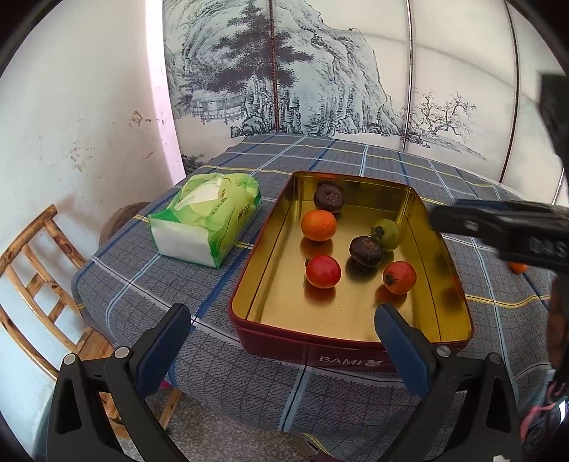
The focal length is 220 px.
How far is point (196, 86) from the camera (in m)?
0.69
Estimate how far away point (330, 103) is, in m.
0.66
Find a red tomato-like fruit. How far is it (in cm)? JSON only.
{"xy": [323, 270], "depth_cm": 18.4}
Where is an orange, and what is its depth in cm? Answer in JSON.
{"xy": [319, 225], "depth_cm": 22.9}
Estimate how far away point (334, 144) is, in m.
0.59
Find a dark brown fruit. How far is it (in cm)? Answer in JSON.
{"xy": [366, 251], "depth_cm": 20.5}
